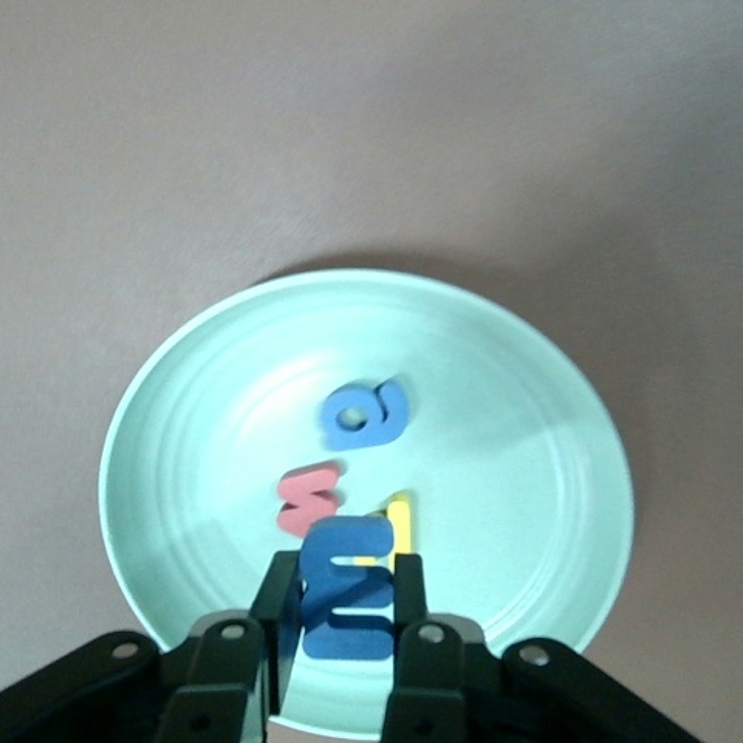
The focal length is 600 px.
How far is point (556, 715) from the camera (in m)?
0.10
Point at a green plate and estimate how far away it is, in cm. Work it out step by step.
Location: (508, 457)
Edge pixels: (103, 456), (626, 463)
Apparent size = √((626 - 103)² + (463 - 456)²) = 523 px
Physical size ≈ 18.9 cm
Distance from the camera = focal length · physical size / apparent size = 600 · 18.9 / 523 = 21.7 cm
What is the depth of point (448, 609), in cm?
25.6
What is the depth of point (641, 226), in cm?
21.1
